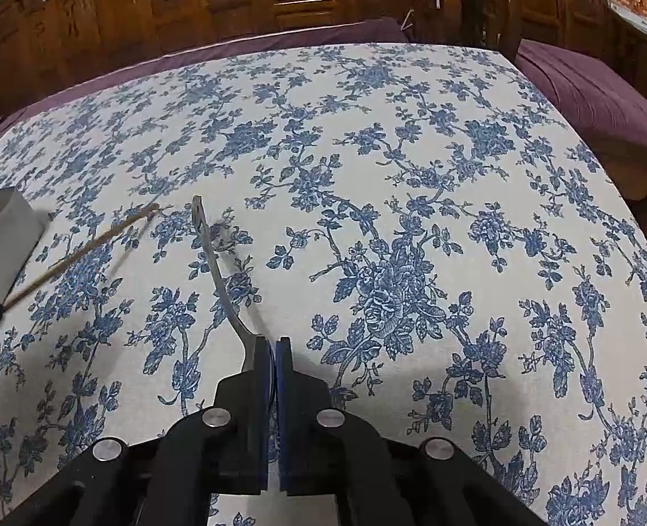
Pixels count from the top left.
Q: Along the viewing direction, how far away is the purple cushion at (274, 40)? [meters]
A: Looks like 0.866m.
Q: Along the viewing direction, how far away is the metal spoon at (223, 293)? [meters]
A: Looks like 0.204m.
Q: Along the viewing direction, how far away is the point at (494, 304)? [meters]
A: Looks like 0.185m.
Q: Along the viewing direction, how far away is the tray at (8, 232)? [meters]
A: Looks like 0.217m.
